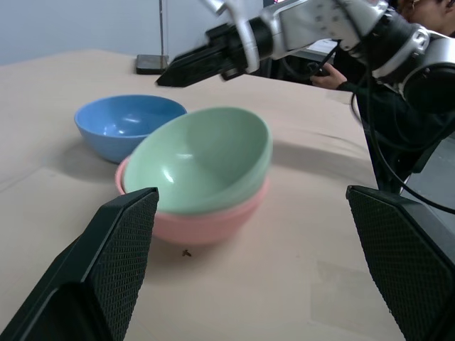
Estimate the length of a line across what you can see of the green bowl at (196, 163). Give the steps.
Actual span ≈ 12.6 cm
Edge pixels: (122, 182), (271, 145)
Span in pixels = √((271 - 122)² + (182 - 145)²) = 154 px
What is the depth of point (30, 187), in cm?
31.4
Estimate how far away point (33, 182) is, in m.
0.321
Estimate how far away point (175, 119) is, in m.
0.287
